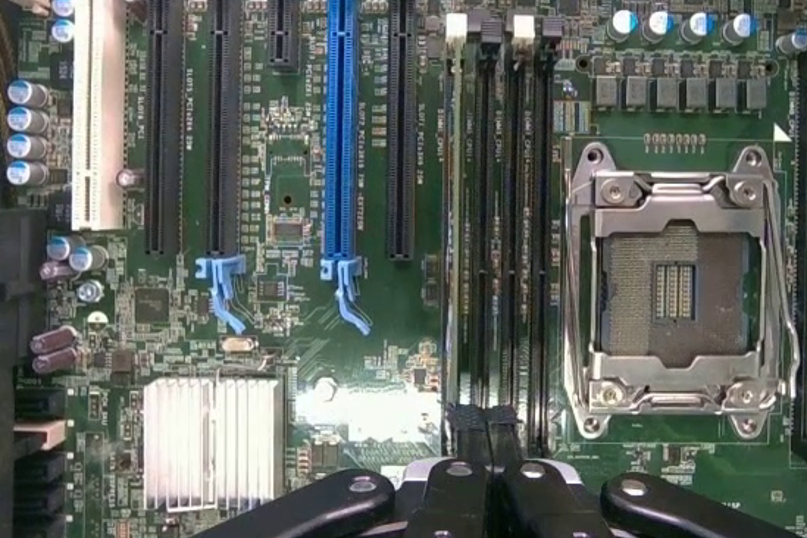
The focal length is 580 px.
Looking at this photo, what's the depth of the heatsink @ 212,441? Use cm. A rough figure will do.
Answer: about 19 cm
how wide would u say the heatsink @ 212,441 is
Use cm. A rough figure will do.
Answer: about 5 cm
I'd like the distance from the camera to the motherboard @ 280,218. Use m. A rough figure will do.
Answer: about 0.20 m
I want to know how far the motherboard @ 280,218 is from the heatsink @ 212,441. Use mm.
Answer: about 78 mm
